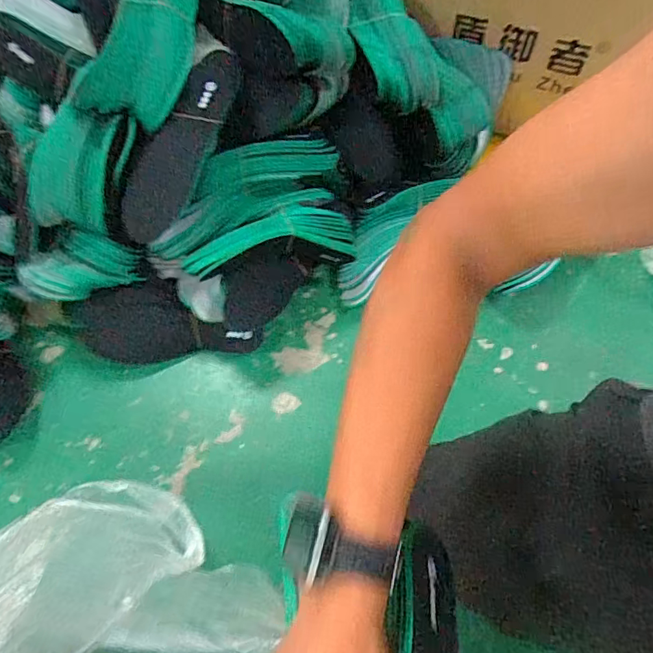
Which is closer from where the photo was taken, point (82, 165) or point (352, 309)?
point (82, 165)

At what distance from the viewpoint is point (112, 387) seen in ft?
2.506

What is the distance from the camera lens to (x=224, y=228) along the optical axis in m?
0.778

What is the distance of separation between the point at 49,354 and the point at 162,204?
30.6cm

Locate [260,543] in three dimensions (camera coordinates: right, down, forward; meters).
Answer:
(-0.086, 0.285, 0.630)

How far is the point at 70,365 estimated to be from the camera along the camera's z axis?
0.779 meters

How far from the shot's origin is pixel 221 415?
0.738 m

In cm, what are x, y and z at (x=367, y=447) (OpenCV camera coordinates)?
(2.4, 7.2, 28.7)

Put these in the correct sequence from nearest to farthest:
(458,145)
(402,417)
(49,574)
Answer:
(402,417) → (49,574) → (458,145)

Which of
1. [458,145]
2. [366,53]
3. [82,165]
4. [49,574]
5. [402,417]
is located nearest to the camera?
[402,417]

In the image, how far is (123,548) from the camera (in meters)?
0.448

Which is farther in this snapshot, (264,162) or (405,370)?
(264,162)

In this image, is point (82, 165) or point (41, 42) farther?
point (41, 42)

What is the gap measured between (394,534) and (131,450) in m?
0.551

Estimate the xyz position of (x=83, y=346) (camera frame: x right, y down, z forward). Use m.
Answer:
(-0.401, 0.033, 0.793)

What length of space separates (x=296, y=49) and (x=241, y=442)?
1.925 feet

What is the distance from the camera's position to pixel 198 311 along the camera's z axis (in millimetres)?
727

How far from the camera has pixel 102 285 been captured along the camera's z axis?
0.709 m

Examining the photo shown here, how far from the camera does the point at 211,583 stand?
0.513 m

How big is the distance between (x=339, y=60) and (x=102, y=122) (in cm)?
35.8

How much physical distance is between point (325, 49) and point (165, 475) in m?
0.665

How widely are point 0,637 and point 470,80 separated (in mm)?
933

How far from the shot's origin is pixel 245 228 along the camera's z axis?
705mm
